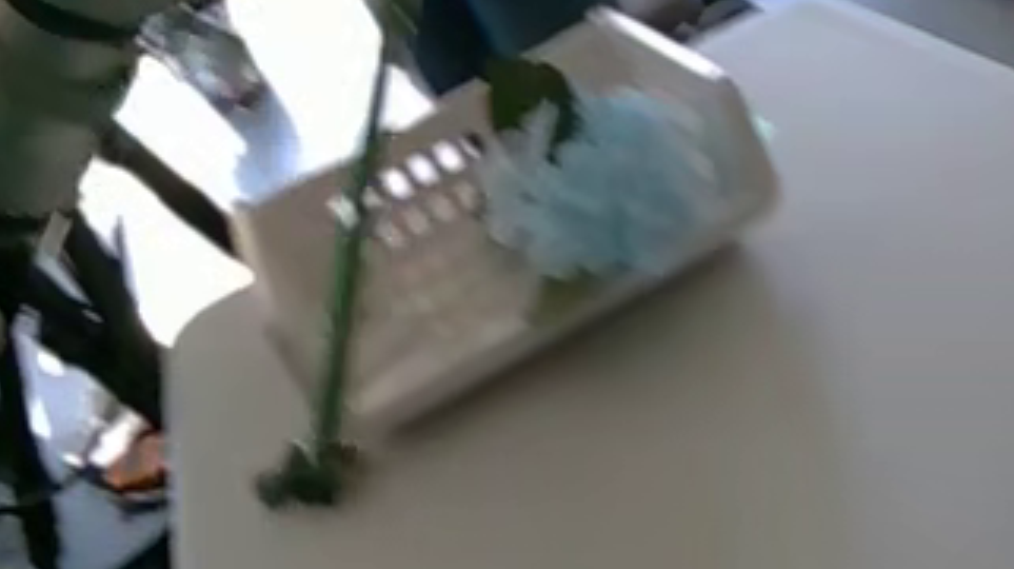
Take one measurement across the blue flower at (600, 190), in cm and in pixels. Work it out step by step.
Real size ≈ 12.7 cm
Opposite edges: (594, 95), (606, 271)
Apparent size = √((606 - 594)² + (271 - 95)²) = 176 px
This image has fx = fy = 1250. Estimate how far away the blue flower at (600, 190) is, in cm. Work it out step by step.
Depth = focal length × real size / apparent size = 1250 × 12.7 / 176 = 90.2 cm
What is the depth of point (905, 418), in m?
0.703
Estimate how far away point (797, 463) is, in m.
0.707
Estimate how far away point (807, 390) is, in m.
0.755
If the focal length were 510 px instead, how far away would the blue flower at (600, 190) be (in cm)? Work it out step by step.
Depth = focal length × real size / apparent size = 510 × 12.7 / 176 = 36.8 cm
